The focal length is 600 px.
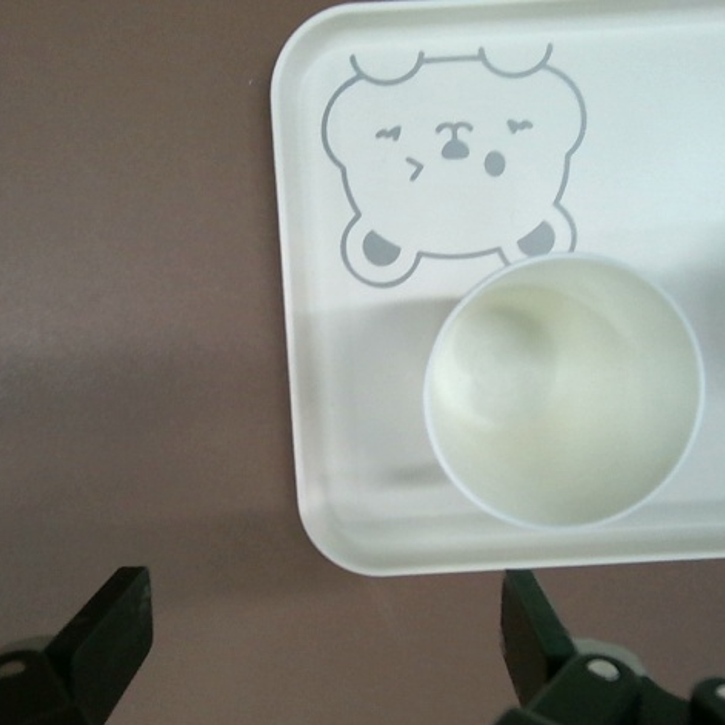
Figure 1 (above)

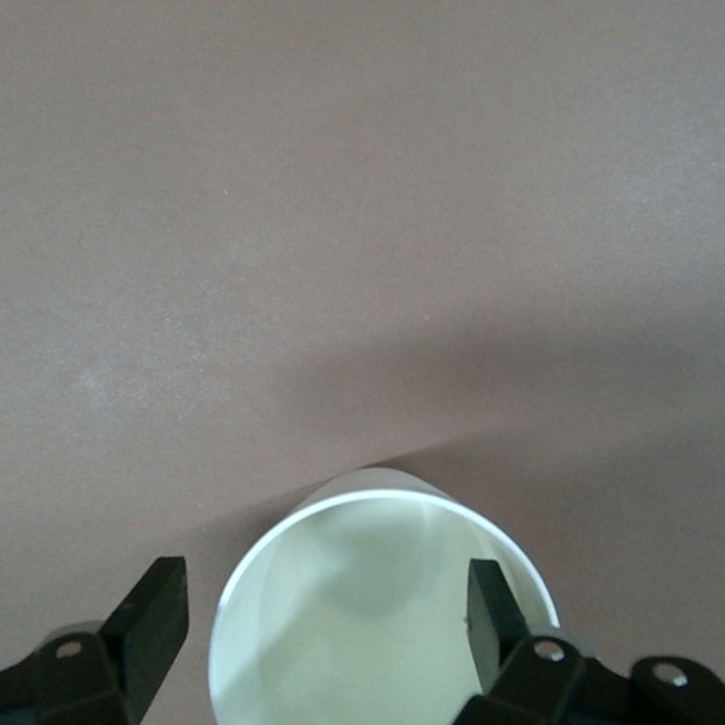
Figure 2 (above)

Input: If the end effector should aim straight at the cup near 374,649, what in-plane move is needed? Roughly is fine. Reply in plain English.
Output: Getting the TCP in line with the cup near 374,649 takes 14 mm to the right and 28 mm down.
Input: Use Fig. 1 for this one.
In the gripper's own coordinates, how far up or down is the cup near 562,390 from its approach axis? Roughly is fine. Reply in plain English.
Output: On the wrist cam picture, the cup near 562,390 is away from where the fingers aim, vertically, by 49 mm up.
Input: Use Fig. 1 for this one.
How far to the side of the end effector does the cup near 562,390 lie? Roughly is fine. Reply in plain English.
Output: The lateral move that lines the hand up with the cup near 562,390 is 91 mm to the right.
